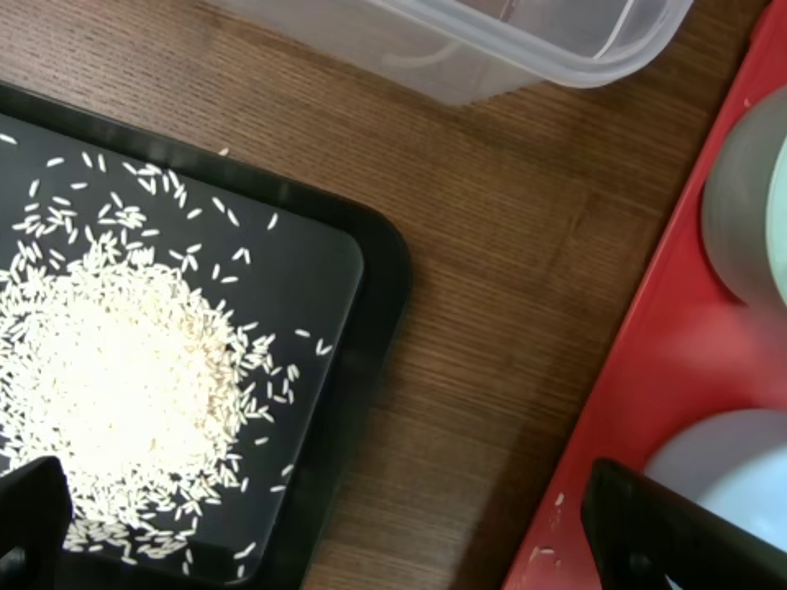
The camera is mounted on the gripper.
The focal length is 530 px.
Prompt: Right or left: which way to slide the gripper toward the shallow black tray located at <368, 271>?
a) left
b) right
Response: b) right

Prompt: Right or left: which way to slide the gripper toward the red serving tray located at <707, 359>?
a) left
b) right
Response: b) right

Prompt: Question for the scene: gripper goes 10 centimeters ahead in its facing direction — is the shallow black tray located at <368, 271> still beyond it?
a) No
b) Yes
Response: b) Yes

Prompt: Advance the TCP 20 centimeters along its approach direction: would it remain short of the red serving tray located at <707, 359>?
a) No
b) Yes
Response: a) No

